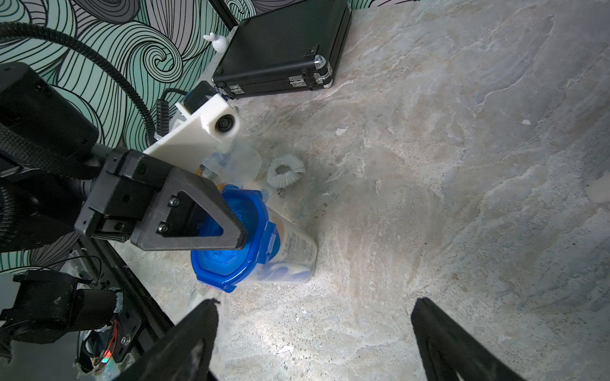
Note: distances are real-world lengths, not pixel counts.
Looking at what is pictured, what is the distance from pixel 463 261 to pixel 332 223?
0.545 feet

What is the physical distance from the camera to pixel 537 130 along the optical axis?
10.71 inches

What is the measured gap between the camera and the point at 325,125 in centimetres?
40.6

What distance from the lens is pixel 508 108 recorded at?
29.6 centimetres

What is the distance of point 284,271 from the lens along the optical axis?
237mm

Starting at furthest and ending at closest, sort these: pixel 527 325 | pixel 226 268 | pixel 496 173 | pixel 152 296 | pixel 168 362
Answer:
1. pixel 152 296
2. pixel 496 173
3. pixel 527 325
4. pixel 226 268
5. pixel 168 362

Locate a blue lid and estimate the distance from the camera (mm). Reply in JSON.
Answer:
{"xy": [231, 267], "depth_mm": 181}

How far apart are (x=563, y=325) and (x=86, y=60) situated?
3.081ft

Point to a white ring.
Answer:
[285,170]

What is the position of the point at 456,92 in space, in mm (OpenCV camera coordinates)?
(227, -139, 333)

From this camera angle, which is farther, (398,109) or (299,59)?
(299,59)

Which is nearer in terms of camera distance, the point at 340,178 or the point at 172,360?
the point at 172,360

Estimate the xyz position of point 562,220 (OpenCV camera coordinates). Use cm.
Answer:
(27.1, 3.2, 23.0)

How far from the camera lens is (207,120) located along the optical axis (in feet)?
0.616

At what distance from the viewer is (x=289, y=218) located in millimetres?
356

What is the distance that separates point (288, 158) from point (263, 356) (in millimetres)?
287

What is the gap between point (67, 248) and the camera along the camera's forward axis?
1.880 ft

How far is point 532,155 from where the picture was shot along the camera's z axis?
0.263 metres

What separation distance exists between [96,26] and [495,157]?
86.1 centimetres
